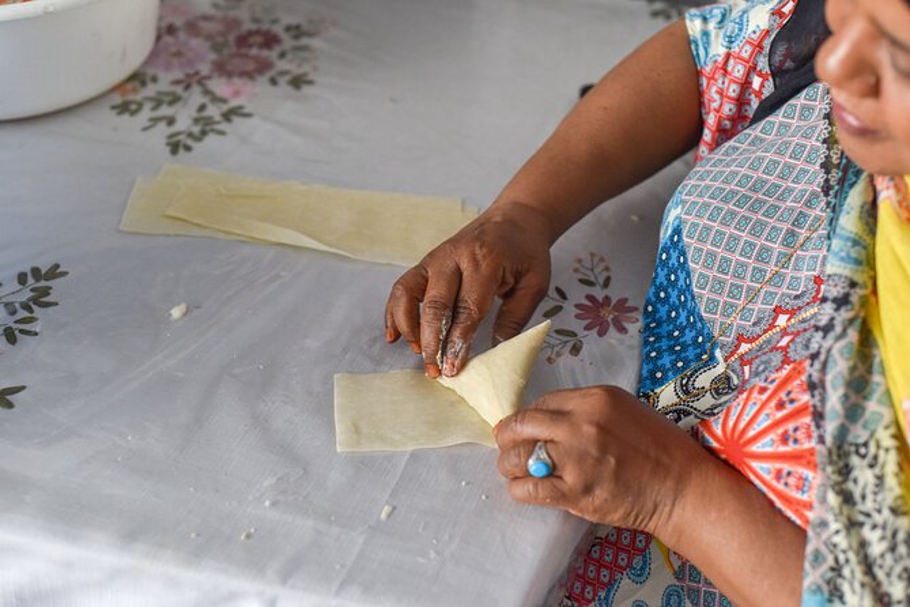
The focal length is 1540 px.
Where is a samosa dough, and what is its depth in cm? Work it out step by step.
Pixel: (294, 214)
Edges: (131, 200), (471, 219)
Size in the image = √((471 − 131)² + (219 − 200)²) = 341 px
Real size ≈ 27.6 cm
Distance from the camera = focal length × real size / size in the image = 1540 × 27.6 / 341 = 124.6 cm
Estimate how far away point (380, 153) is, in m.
1.336
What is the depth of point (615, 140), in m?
1.243
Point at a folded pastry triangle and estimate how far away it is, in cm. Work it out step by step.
Pixel: (499, 374)
Edges: (469, 404), (548, 325)
Size in the image = √((548 − 469)² + (404 − 325)²) = 112 px
Real size ≈ 7.8 cm
Distance from the camera = focal length × real size / size in the image = 1540 × 7.8 / 112 = 107.2 cm
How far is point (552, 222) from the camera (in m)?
1.202
